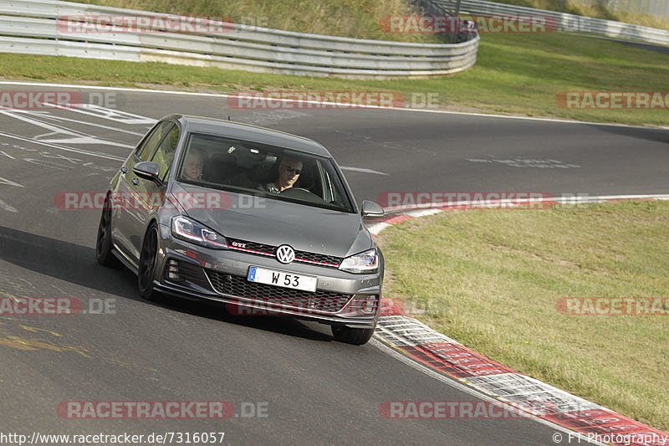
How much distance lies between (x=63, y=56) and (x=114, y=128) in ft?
39.1

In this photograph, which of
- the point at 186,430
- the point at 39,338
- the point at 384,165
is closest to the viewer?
the point at 186,430

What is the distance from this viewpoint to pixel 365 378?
14.0m

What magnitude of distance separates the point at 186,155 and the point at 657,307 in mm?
8594

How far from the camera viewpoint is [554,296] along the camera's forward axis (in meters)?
22.4

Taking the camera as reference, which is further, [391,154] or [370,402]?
[391,154]

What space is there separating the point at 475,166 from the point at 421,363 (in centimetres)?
2395

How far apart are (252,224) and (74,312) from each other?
1.64m

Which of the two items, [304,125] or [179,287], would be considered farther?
[304,125]

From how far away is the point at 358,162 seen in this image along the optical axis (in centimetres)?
3544

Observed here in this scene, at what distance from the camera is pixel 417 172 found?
117 ft

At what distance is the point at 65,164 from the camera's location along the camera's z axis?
27.3m

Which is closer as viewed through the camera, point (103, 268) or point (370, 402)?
point (370, 402)

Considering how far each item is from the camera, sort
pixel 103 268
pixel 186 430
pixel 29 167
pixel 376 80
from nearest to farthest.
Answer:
pixel 186 430 < pixel 103 268 < pixel 29 167 < pixel 376 80

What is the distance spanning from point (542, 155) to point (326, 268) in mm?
29659

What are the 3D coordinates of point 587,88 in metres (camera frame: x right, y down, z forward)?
(10.86, -5.78, 79.06)

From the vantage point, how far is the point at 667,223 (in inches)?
1325

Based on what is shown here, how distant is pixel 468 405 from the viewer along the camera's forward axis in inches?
539

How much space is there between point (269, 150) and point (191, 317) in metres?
2.72

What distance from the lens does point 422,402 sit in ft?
44.0

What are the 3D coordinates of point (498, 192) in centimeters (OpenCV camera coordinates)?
(311, -57, 3487)

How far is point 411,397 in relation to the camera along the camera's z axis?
13562 mm

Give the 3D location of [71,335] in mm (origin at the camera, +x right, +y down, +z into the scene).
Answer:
(-1891, 812, 13242)
